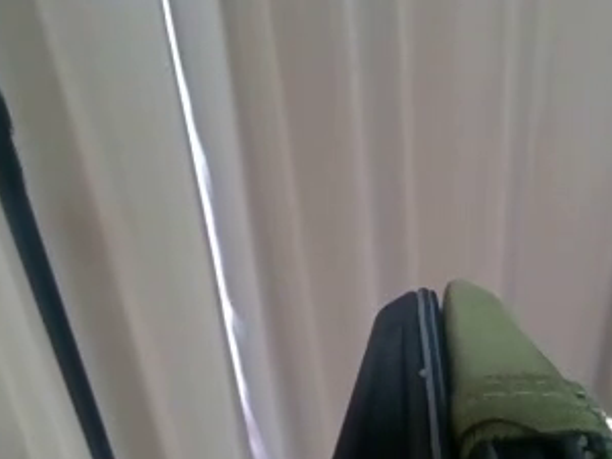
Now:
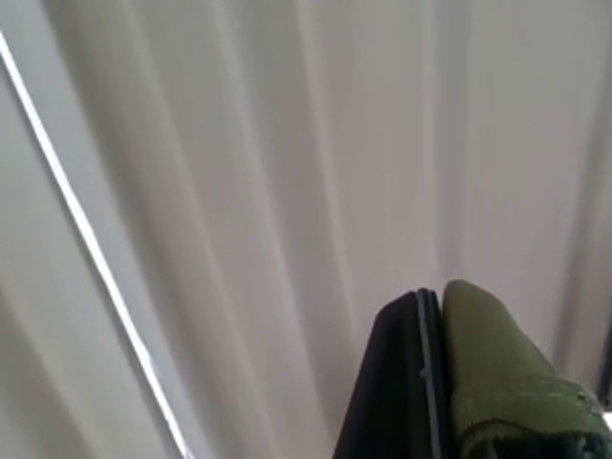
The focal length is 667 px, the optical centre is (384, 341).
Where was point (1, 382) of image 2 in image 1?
[92, 336]
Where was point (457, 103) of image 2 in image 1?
[525, 91]
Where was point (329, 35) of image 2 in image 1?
[422, 18]
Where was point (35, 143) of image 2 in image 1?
[173, 81]
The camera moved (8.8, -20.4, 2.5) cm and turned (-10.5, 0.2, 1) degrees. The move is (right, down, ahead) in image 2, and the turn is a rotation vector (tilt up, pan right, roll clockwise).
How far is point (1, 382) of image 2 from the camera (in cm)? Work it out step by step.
Same point in image 1: (92, 336)
Lens distortion: small
Without the rotation = (92, 336) rotated by (10.5, -0.2, -1) degrees = (83, 217)
Disparity in y = 217 - 382 = -165 px
Pixels from centre = 217 - 341 = -124 px
Depth = (focal length * move down - pixels from centre * move ahead) / disparity = (667 * (-20.4) - (-124) * 2.5) / (-165) = (-13606.8 - (-310)) / (-165) = -13296.8 / (-165) = 80.6 cm
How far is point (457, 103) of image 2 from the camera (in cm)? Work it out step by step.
Same point in image 1: (525, 91)
Lens distortion: small
Without the rotation = (525, 91) rotated by (10.5, -0.2, -1) degrees = (530, -63)
Disparity in y = -63 - 103 = -166 px
Pixels from centre = -63 - 341 = -404 px
Depth = (focal length * move down - pixels from centre * move ahead) / disparity = (667 * (-20.4) - (-404) * 2.5) / (-166) = (-13606.8 - (-1010)) / (-166) = -12596.8 / (-166) = 75.9 cm
